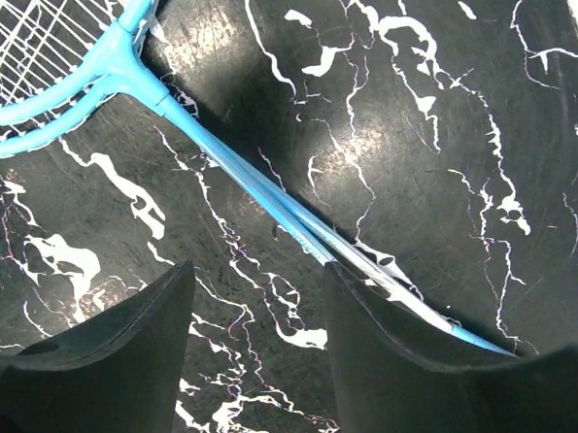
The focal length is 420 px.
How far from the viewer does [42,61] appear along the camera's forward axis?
170mm

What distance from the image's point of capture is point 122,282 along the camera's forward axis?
222 mm

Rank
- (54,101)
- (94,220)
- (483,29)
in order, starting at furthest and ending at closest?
1. (94,220)
2. (483,29)
3. (54,101)

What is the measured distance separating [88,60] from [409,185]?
0.15 meters

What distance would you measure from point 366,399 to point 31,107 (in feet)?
0.52

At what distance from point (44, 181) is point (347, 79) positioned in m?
0.15

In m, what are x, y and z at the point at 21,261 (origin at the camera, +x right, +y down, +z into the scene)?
(-0.142, 0.024, 0.213)

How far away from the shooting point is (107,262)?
0.710 ft

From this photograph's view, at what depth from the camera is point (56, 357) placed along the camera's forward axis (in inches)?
2.51

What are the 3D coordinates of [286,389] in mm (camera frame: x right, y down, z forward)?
(-2, 109, 263)

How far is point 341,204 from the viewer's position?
21.0 cm

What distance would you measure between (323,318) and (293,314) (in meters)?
0.02

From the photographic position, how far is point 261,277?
22.6 cm

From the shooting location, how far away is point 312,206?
0.686ft

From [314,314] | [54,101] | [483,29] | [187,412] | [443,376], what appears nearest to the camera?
[443,376]

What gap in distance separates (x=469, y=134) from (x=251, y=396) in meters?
0.20

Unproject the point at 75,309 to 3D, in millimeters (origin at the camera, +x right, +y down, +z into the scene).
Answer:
(-120, 52, 228)

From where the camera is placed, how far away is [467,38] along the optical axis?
0.18 meters

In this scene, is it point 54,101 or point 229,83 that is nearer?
point 54,101

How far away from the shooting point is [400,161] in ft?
0.66

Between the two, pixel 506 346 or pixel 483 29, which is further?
pixel 506 346

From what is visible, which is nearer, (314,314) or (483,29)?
(483,29)

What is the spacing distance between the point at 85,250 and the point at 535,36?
0.23m
